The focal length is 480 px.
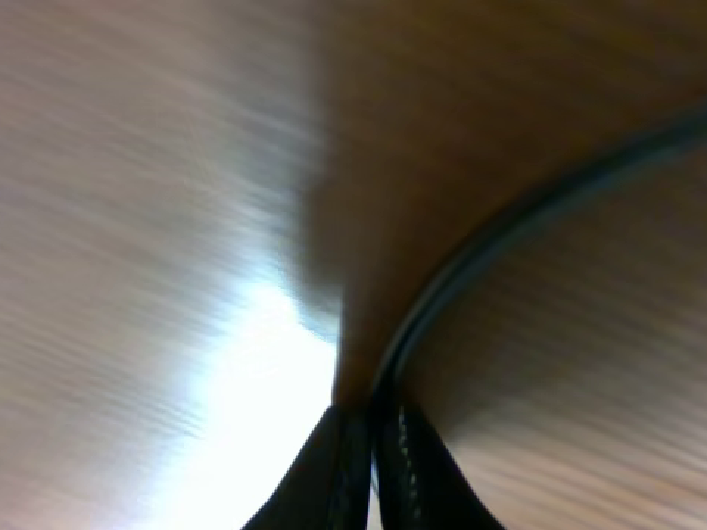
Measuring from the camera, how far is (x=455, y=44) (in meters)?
0.062

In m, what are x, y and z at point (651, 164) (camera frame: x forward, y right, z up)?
(0.065, 0.042, 0.014)

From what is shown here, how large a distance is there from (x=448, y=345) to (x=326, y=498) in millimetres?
34

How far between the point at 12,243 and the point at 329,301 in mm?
58

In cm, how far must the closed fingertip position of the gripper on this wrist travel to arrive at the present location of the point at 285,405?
1.8

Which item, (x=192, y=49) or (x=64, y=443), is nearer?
(x=192, y=49)

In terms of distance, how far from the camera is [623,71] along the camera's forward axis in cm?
6.0

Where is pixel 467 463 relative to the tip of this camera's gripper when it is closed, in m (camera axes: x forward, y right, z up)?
(0.001, 0.020, -0.006)

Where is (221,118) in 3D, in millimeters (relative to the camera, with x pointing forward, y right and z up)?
(72, -19, 22)

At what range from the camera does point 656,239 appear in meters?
0.070

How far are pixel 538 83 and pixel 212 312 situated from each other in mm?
66

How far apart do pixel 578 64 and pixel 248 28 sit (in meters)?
0.044

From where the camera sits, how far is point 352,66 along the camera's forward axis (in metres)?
0.065

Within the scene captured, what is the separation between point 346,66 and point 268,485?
0.091 metres

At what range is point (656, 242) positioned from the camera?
7.0 centimetres

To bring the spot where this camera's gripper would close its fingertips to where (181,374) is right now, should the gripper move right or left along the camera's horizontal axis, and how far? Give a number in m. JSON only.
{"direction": "left", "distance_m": 0.038}

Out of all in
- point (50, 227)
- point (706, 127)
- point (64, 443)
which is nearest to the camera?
point (706, 127)

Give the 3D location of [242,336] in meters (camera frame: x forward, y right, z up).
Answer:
(0.090, -0.021, -0.013)

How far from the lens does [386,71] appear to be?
0.213ft

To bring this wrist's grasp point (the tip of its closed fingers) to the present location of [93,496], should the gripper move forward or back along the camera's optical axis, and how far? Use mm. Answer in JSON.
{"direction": "forward", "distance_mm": 26}

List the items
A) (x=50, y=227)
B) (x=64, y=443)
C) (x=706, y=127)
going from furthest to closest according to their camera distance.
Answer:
1. (x=64, y=443)
2. (x=50, y=227)
3. (x=706, y=127)

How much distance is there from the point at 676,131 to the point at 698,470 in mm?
68

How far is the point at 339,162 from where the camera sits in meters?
0.072

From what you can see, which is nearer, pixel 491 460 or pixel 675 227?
pixel 675 227

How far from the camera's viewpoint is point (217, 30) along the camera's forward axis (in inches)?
2.60

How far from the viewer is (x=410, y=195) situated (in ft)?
0.238

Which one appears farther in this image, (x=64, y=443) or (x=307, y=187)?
(x=64, y=443)
